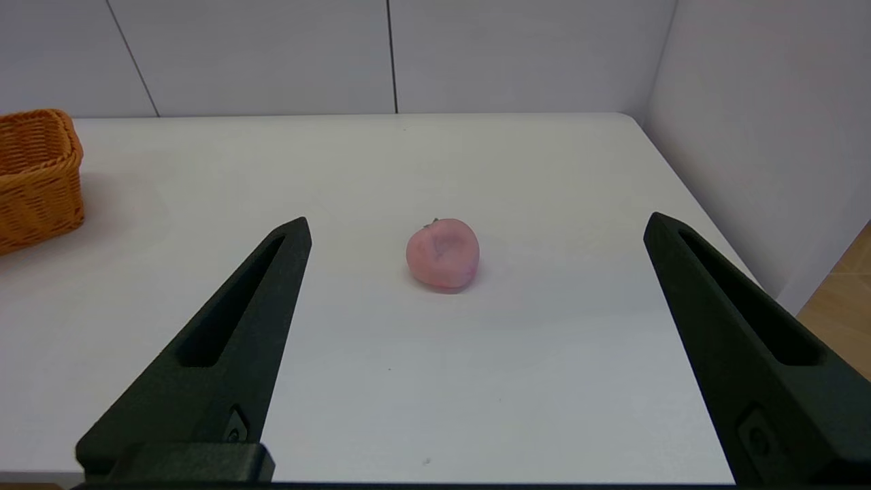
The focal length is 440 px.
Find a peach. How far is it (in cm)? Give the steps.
Position in the image: (443, 254)
Edge pixels: (405, 255), (480, 255)
Apparent size = 480 − 405 = 75 px
Actual size ≈ 6.1 cm
Distance = focal length × actual size / apparent size = 440 × 6.1 / 75 = 35.8 cm
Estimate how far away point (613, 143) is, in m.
0.592
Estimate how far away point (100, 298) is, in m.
0.383
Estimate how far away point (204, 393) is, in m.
0.070
